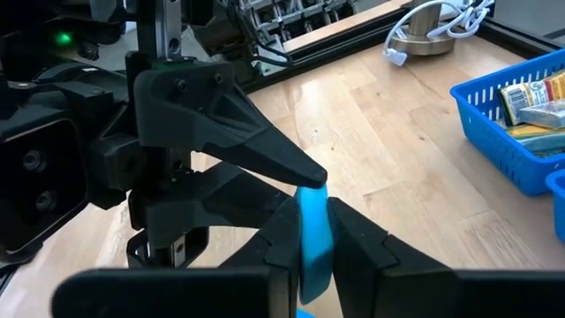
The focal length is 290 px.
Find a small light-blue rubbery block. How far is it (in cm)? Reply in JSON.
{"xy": [316, 239], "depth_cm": 8.7}
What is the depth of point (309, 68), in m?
0.51
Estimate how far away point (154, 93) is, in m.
0.11
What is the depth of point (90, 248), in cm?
36.7
